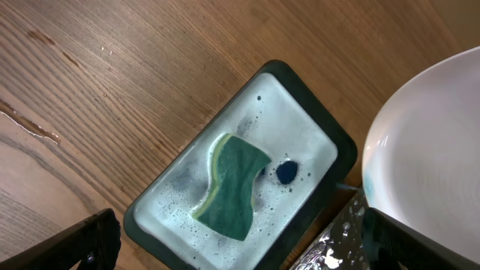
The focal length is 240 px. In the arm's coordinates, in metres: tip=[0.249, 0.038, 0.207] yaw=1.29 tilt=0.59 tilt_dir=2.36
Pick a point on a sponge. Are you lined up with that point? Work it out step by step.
Sponge: at (233, 187)
Where the gripper would land: (186, 171)
Offset right in the picture ≈ 0.053 m
Offset up in the picture ≈ -0.017 m
Picture right, in the arm's axes = (cos(yaw), sin(yaw)) = (cos(1.29), sin(1.29)) = (0.277, 0.961)
Picture up, in the arm's axes = (-sin(yaw), cos(yaw)) = (-0.961, 0.277)
Move = offset right × picture right + offset up × picture up = 0.053 × (0.277, 0.961) + (-0.017) × (-0.961, 0.277) = (0.031, 0.046) m
Target = tip + move = (0.249, 0.038) + (0.031, 0.046) = (0.280, 0.084) m
Length of the move = √(0.031² + 0.046²) = 0.055 m
Lined up (within 0.02 m)? 0.055 ≥ 0.02, so no
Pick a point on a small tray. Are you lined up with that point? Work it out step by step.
Small tray: at (301, 85)
Where the gripper would land: (186, 171)
Offset right in the picture ≈ 0.160 m
Offset up in the picture ≈ 0.121 m
Picture right, in the arm's axes = (cos(yaw), sin(yaw)) = (cos(1.29), sin(1.29)) = (0.277, 0.961)
Picture up, in the arm's axes = (-sin(yaw), cos(yaw)) = (-0.961, 0.277)
Move = offset right × picture right + offset up × picture up = 0.160 × (0.277, 0.961) + 0.121 × (-0.961, 0.277) = (-0.072, 0.187) m
Target = tip + move = (0.249, 0.038) + (-0.072, 0.187) = (0.177, 0.225) m
Length of the move = √((-0.072)² + 0.187²) = 0.200 m
Lined up (within 0.02 m)? 0.200 ≥ 0.02, so no
